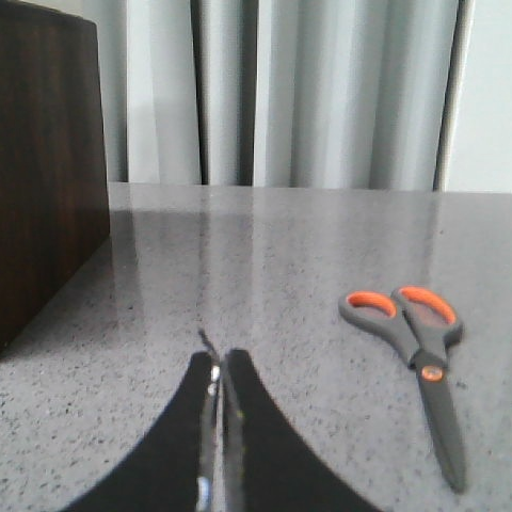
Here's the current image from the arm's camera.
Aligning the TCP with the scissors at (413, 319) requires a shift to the right.
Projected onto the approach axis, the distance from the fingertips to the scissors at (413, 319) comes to 21.2 cm.
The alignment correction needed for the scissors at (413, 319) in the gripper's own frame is 13.0 cm right and 10.0 cm down.
